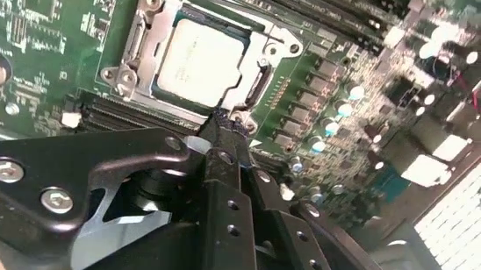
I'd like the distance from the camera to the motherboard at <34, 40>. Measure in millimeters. 198 mm
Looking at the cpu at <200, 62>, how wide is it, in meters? 0.042 m
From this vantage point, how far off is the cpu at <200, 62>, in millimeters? 194 mm
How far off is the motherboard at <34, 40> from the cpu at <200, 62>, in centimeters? 9.6 cm
